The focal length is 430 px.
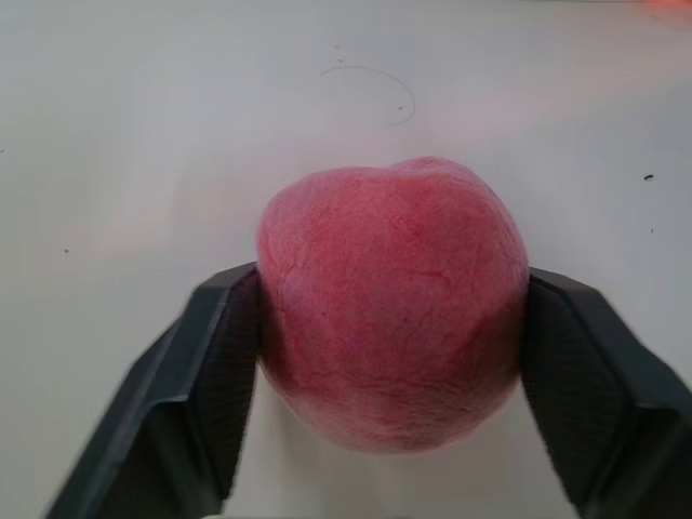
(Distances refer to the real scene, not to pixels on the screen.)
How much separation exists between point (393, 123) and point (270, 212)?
0.116 m

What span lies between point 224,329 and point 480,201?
56mm

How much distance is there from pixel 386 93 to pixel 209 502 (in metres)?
0.184

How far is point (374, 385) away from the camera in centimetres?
7.4

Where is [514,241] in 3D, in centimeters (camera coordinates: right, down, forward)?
(4.7, -0.5, 11.5)

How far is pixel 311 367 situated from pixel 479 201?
0.047 metres

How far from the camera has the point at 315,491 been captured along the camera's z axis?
0.249 ft

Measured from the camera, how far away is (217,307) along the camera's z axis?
71 mm

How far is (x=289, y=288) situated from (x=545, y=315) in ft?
0.153

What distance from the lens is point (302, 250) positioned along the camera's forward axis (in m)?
0.082

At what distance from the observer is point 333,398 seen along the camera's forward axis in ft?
0.254

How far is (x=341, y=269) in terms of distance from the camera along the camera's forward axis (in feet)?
0.254

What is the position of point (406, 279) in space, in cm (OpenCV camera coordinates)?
(1.2, 0.4, 7.5)

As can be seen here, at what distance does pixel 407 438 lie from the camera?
7.8 cm

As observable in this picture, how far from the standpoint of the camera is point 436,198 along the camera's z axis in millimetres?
82

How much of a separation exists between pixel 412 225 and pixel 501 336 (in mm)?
26

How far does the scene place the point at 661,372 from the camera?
0.061m

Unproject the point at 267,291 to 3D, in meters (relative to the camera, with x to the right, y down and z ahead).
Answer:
(-0.014, 0.006, 0.084)
